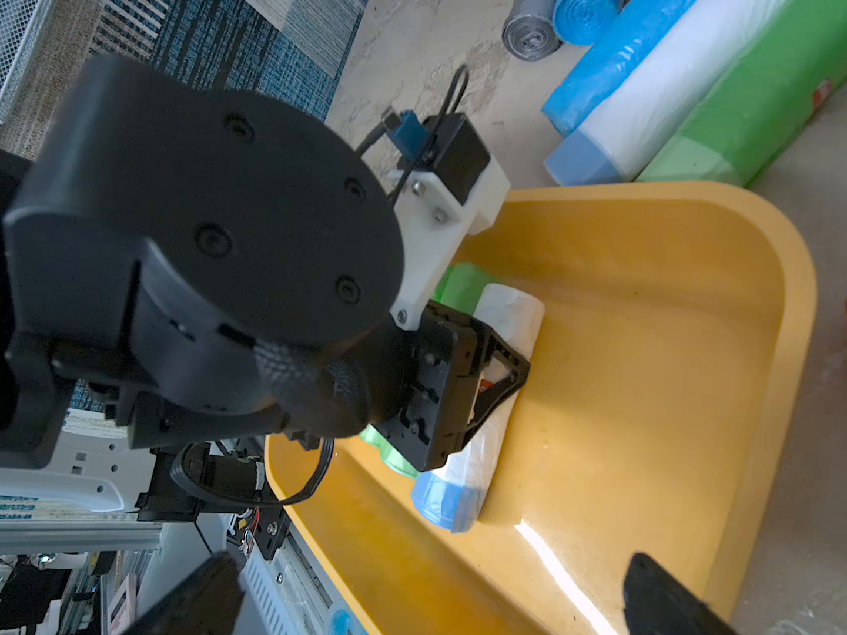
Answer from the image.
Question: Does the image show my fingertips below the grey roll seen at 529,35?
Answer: Yes

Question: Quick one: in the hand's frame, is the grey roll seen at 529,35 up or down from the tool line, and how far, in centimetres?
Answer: Up: 16.3 centimetres

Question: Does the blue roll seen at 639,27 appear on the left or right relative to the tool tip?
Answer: Right

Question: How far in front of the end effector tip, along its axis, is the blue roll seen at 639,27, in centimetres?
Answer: 23.8 centimetres

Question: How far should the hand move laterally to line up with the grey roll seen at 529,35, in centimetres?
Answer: Right: 8.3 centimetres

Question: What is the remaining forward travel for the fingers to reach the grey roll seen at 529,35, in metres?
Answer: 0.359 metres

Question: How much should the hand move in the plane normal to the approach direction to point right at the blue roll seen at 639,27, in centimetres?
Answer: Right: 12.6 centimetres, then up: 14.5 centimetres

